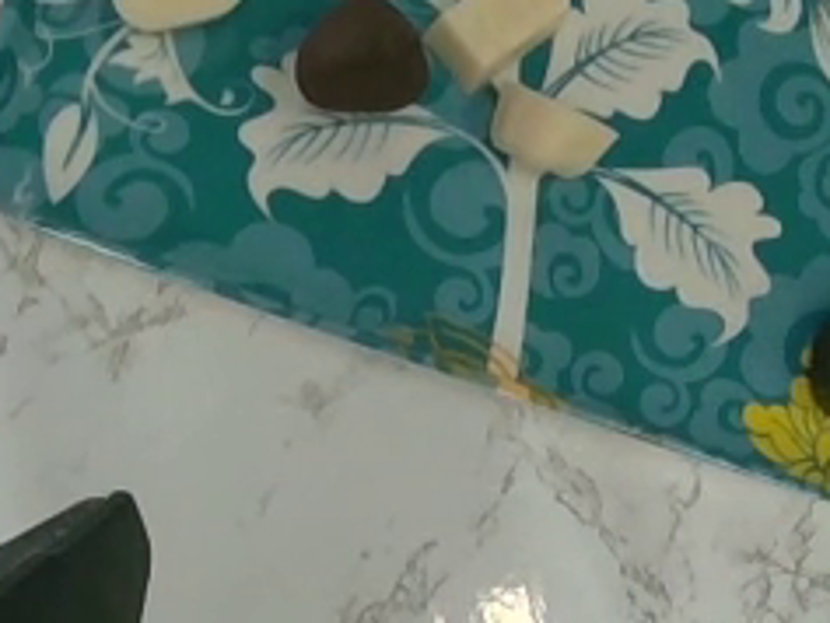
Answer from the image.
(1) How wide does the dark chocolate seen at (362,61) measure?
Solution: 3.2 cm
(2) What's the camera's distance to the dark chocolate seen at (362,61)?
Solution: 34.2 cm
